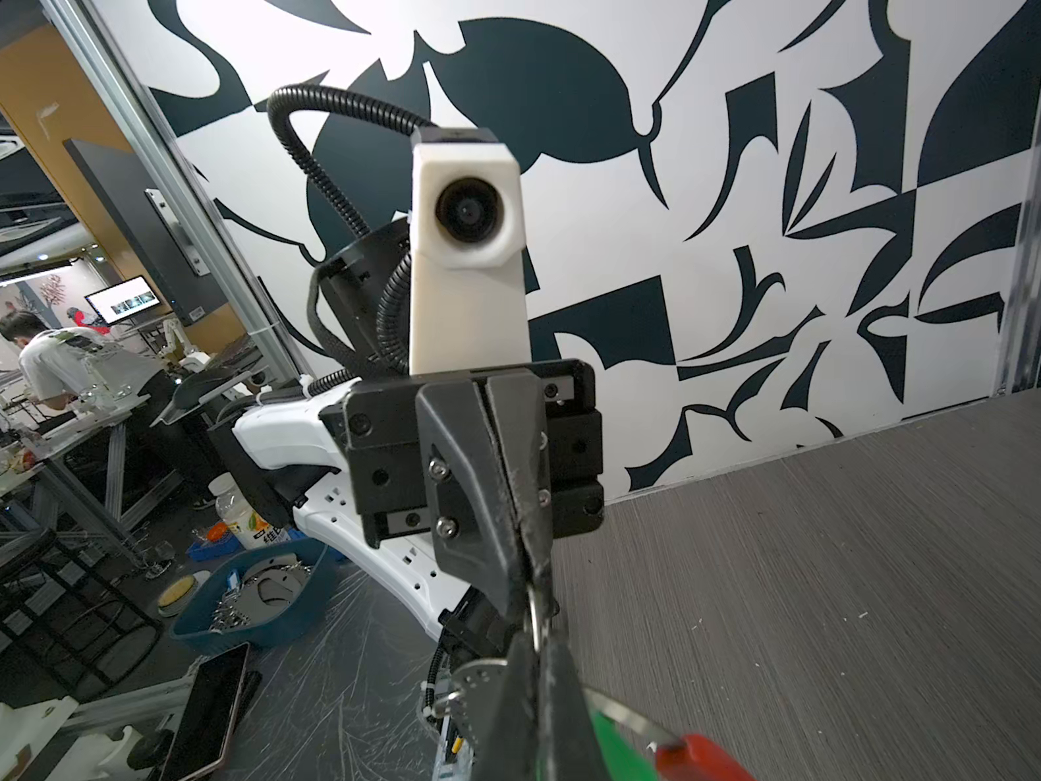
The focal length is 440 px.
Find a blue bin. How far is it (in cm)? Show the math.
Pixel: (301, 613)
Edge pixels: (180, 613), (336, 582)
Size in pixels = sqrt((336 - 180)**2 + (613 - 582)**2) = 159 px
True size ~ 25.3 cm
Depth = focal length * true size / size in pixels = 440 * 25.3 / 159 = 70.0 cm
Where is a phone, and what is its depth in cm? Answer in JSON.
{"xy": [205, 731], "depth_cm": 56.4}
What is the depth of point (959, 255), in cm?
60.0
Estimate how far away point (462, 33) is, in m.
0.49
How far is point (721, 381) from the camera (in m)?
0.69
